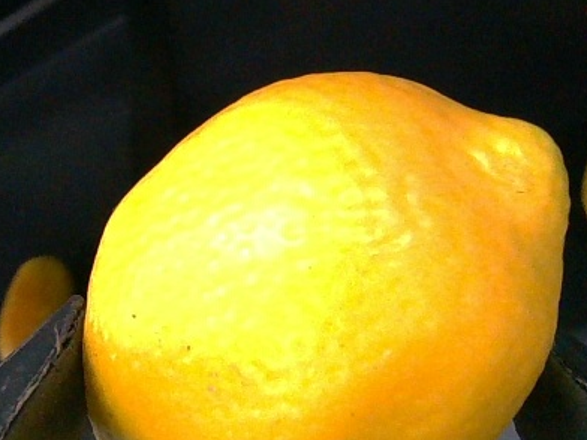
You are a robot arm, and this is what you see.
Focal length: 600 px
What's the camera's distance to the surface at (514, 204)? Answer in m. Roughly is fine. 0.08 metres.
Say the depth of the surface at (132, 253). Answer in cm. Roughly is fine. 8 centimetres.
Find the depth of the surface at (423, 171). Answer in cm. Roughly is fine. 8 centimetres.
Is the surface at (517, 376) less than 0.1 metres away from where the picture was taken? Yes.
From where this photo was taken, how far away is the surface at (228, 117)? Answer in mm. 90 millimetres.
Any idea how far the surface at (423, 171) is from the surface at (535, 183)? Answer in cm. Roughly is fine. 2 centimetres.
